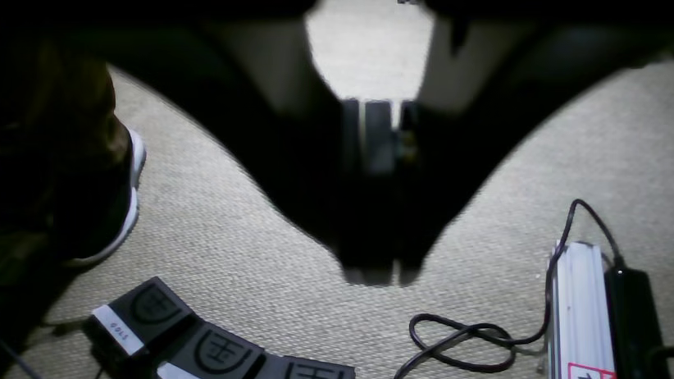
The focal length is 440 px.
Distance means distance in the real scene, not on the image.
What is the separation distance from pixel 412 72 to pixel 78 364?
0.895m

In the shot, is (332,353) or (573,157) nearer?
(332,353)

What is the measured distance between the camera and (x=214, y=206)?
77.4 centimetres

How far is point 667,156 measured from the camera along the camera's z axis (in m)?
0.790

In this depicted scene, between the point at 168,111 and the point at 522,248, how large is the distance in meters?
0.765

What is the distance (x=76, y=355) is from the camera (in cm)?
60.3

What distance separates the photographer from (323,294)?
639 millimetres

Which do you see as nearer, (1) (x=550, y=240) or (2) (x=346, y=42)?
(1) (x=550, y=240)

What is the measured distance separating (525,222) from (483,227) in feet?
0.237

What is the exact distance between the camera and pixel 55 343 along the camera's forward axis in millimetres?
618

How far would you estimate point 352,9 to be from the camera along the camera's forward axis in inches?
54.21

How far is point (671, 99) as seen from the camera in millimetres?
906

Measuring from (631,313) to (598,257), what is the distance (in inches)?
3.78

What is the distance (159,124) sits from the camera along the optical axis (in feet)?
3.100

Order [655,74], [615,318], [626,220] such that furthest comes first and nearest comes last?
[655,74] → [626,220] → [615,318]

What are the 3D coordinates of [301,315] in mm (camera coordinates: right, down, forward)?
(-51, 180, 618)

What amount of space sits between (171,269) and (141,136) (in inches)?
13.84

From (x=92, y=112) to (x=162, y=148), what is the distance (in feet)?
0.652

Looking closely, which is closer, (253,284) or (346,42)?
(253,284)

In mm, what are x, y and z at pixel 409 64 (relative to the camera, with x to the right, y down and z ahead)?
(187, -320, 1123)

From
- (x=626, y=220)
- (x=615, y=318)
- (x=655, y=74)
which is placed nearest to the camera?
(x=615, y=318)

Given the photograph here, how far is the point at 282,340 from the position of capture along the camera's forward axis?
59.3 centimetres

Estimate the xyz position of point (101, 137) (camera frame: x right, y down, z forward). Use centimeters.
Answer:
(-36.7, -8.0, 72.6)
